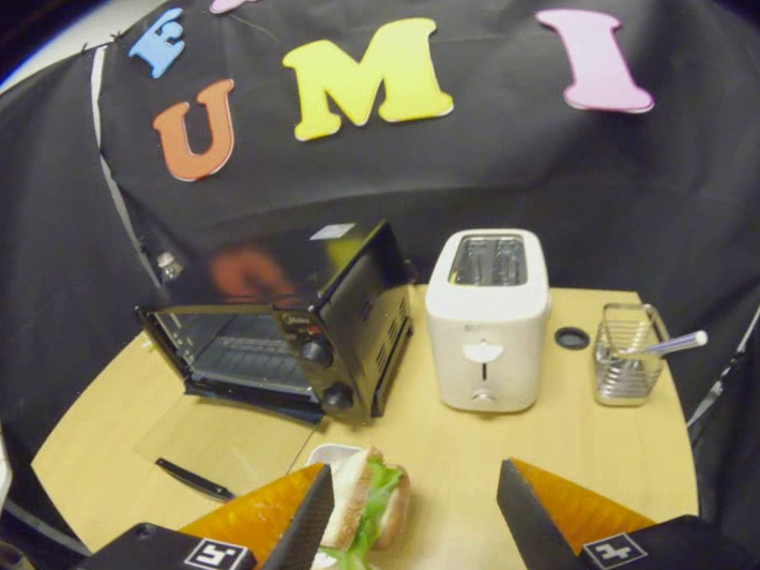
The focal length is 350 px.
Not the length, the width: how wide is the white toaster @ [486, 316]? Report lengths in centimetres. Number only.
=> 11.8
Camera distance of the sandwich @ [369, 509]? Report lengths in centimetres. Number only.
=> 22.1
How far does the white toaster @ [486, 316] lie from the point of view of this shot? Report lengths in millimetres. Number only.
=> 318
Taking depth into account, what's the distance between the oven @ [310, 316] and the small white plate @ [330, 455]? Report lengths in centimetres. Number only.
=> 17.2
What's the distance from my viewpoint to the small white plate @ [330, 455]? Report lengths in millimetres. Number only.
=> 348
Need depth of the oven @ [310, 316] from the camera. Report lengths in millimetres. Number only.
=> 307
